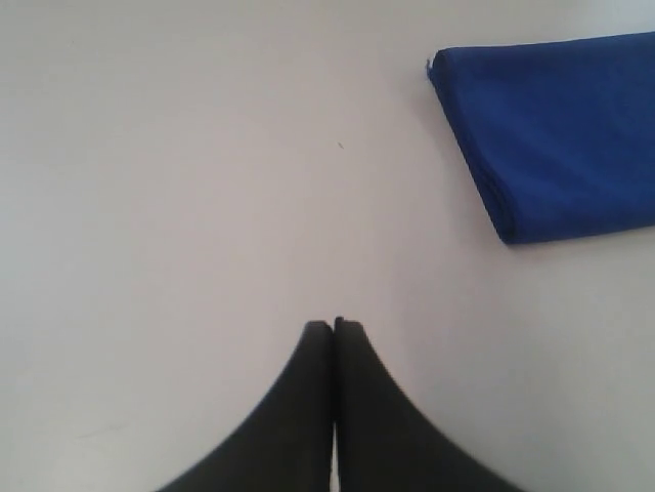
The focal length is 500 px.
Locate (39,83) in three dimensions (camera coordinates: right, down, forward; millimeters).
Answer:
(-222, -108, 395)

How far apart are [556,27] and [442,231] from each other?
25.7 cm

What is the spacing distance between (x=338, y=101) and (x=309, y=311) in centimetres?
18.0

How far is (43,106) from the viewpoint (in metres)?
0.382

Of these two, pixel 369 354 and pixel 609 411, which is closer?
pixel 369 354

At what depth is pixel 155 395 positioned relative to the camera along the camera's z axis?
0.273 m

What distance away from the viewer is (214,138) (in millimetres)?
374

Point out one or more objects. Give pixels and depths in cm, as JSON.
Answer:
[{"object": "blue towel", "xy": [558, 144], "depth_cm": 36.4}]

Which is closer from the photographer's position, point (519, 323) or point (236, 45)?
point (519, 323)

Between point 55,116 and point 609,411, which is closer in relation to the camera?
point 609,411

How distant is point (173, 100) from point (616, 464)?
371 millimetres

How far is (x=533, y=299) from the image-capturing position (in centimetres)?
31.4

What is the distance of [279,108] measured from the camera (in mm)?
395

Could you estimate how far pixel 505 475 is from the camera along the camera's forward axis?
0.260 metres

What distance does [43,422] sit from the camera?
26.2 cm

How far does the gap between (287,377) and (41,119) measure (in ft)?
1.198

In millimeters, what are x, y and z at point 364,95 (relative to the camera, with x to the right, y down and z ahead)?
(32, -103, 406)

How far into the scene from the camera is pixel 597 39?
417mm
